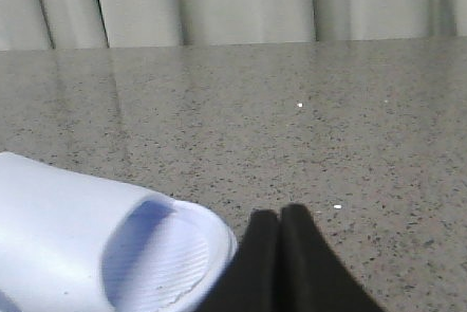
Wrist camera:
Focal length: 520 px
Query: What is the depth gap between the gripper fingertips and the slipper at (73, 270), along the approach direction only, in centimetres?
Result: Roughly 7 cm
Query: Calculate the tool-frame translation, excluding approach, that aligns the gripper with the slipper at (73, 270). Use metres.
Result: Left 0.08 m, down 0.06 m
